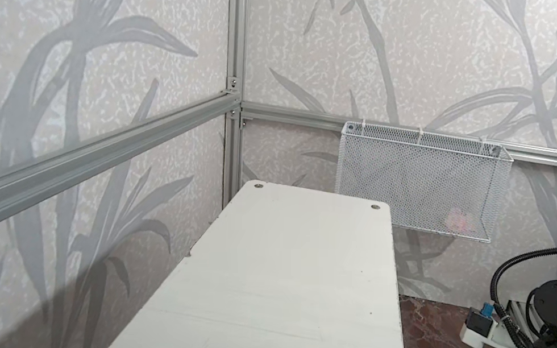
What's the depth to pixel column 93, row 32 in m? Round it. 0.50 m.
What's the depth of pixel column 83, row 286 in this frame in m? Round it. 0.56 m.
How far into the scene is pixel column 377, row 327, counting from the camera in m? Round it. 0.30 m.
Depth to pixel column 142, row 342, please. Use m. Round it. 0.28 m.
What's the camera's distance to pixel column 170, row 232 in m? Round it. 0.77 m.
